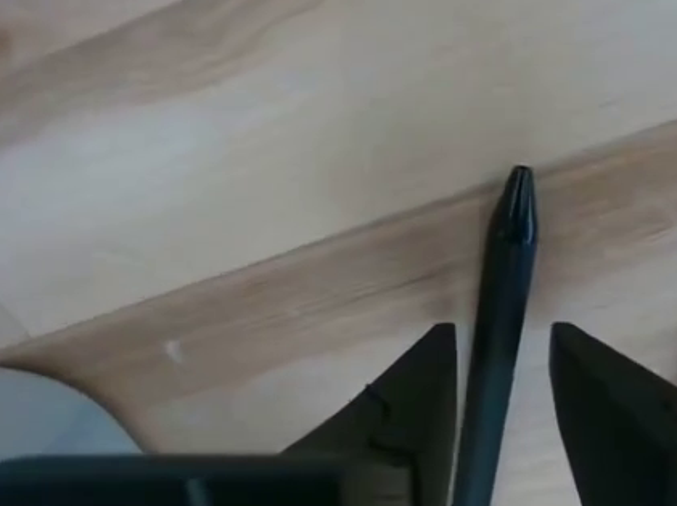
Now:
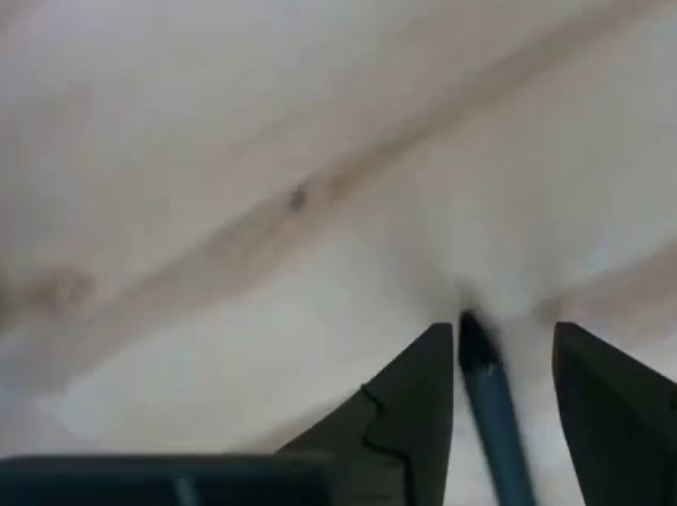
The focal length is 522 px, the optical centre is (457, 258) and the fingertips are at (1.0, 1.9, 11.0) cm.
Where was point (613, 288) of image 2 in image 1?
[615, 163]
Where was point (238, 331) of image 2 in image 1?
[187, 140]
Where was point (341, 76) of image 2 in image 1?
out of view
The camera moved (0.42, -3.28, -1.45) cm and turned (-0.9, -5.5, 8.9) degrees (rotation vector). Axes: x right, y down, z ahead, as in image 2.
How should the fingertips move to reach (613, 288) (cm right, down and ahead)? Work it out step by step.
Match in image 1: (615, 163)
Lens distortion: small
Corrected for the turn = (615, 163) rotated by (0.9, 5.5, -8.9) degrees = (654, 123)
Shift in y = 123 - 288 = -165 px
Pixels from centre = 123 - 258 = -135 px
Depth = (focal length * move down - pixels from centre * move ahead) / shift = (522 * (-3.28) - (-135) * (-1.45)) / (-165) = (-1712.16 - 195.75) / (-165) = -1907.91 / (-165) = 11.6 cm
Right of the camera = (x - centre x) * depth / focal length = (613 - 457) * 11.6 / 522 = 3.5 cm
Down from the camera = (y - centre y) * depth / focal length = (288 - 258) * 11.6 / 522 = 0.7 cm
From the fingertips = (right, down, depth) - fingertips = (3.5, 0.7, 11.6) - (1.0, 1.9, 11.0) = (2.5, -1.2, 0.6) cm
Between the fingers? maybe
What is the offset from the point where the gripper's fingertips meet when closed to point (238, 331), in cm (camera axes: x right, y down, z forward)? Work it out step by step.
Match in image 1: (187, 140)
Lens distortion: small
Corrected for the turn = (187, 140) rotated by (0.9, 5.5, -8.9) degrees = (232, 175)
Shift in y = 175 - 331 = -156 px
Pixels from centre = 175 - 258 = -83 px
Depth = (focal length * move down - pixels from centre * move ahead) / shift = (522 * (-3.28) - (-83) * (-1.45)) / (-156) = (-1712.16 - 120.35) / (-156) = -1832.51 / (-156) = 11.7 cm
Right of the camera = (x - centre x) * depth / focal length = (238 - 457) * 11.7 / 522 = -4.9 cm
Down from the camera = (y - centre y) * depth / focal length = (331 - 258) * 11.7 / 522 = 1.6 cm
From the fingertips = (right, down, depth) - fingertips = (-4.9, 1.6, 11.7) - (1.0, 1.9, 11.0) = (-5.9, -0.3, 0.7) cm
Between the fingers? no
